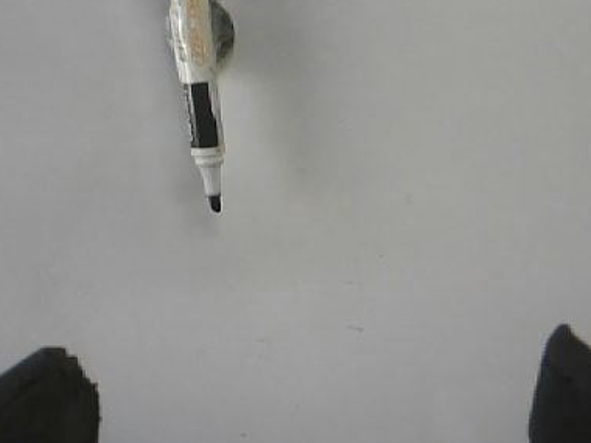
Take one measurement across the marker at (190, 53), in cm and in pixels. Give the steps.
Real span ≈ 1.7 cm
Opposite edges: (175, 55), (215, 50)
Span in the image = √((215 - 175)² + (55 - 50)²) = 40 px
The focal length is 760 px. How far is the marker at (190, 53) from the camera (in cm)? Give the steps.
Depth = focal length · real span / span in the image = 760 · 1.7 / 40 = 32.3 cm
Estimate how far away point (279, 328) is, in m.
0.381
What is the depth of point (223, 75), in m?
0.348
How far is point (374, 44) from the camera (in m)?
0.340
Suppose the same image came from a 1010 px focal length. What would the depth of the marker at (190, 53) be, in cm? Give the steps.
Depth = focal length · real span / span in the image = 1010 · 1.7 / 40 = 42.9 cm
